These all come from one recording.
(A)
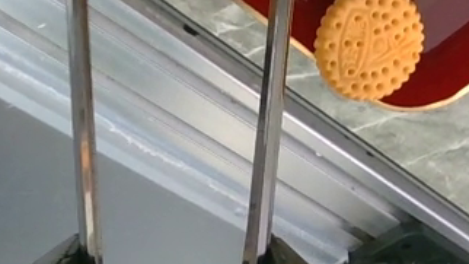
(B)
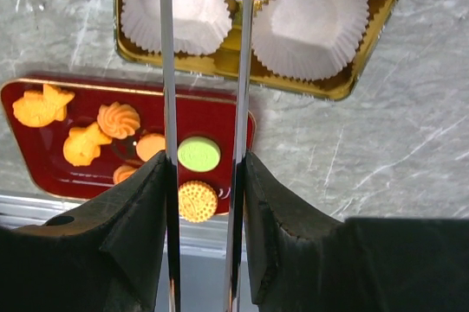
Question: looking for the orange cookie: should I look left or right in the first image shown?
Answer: right

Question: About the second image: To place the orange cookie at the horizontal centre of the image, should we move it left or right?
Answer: right

